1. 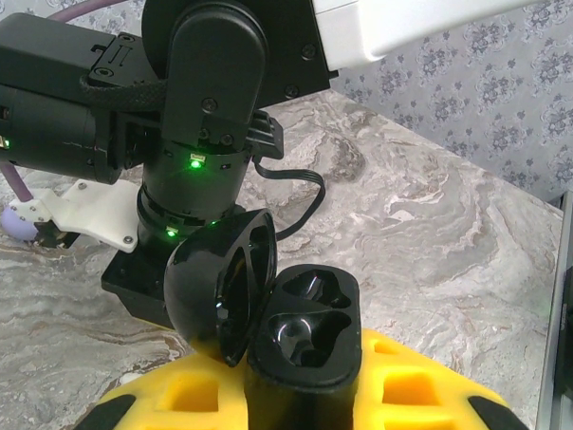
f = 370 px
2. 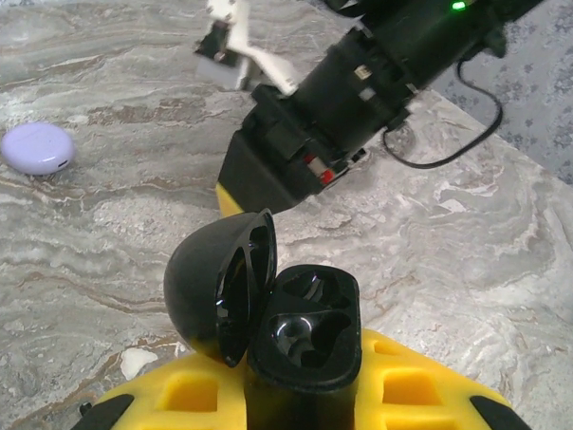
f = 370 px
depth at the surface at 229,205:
25cm
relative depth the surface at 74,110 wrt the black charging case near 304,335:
28cm
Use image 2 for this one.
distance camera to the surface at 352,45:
21cm
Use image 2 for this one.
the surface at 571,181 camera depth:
60cm
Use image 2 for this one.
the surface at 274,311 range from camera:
7cm
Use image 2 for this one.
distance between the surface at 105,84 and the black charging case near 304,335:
40cm
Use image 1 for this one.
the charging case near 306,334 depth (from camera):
7cm
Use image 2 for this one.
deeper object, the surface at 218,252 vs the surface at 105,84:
the surface at 105,84
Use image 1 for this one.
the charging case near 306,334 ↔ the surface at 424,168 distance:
56cm
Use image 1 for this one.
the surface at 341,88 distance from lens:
78cm
